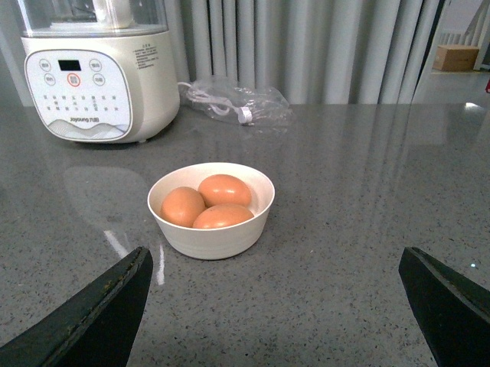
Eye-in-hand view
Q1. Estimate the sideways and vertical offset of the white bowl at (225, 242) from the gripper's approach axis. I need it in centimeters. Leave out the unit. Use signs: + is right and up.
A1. -2.5, -9.5

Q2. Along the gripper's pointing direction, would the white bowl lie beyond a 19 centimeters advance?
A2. Nope.

